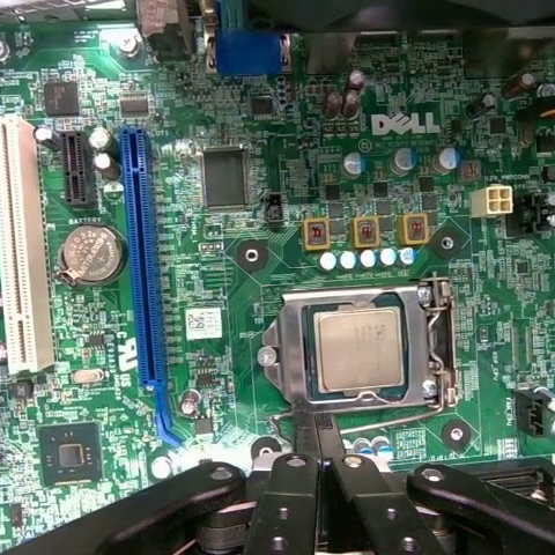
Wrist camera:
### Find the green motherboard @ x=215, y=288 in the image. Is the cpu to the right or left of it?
right

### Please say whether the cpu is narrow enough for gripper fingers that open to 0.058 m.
yes

